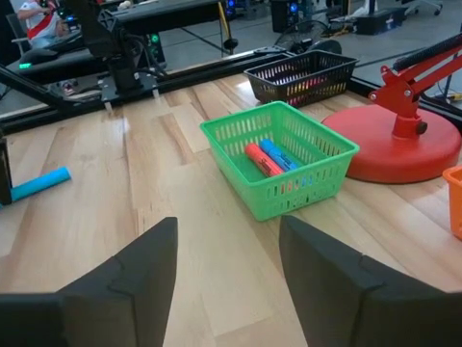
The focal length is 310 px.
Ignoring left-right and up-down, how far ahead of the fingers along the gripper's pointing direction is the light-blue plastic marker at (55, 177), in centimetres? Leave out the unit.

31.6

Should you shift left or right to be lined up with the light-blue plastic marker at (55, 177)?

left

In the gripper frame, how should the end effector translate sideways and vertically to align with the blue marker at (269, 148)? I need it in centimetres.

right 7.2, down 4.8

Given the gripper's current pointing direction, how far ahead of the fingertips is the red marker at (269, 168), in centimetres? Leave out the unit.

23.3

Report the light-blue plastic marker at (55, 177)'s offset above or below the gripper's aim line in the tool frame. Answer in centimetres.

down 10.2

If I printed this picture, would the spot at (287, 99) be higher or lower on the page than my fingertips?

higher

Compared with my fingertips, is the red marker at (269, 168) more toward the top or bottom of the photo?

top

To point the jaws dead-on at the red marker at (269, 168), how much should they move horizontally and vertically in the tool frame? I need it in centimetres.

right 6.5, down 5.8

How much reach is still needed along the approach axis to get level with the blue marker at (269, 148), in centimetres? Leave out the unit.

27.4

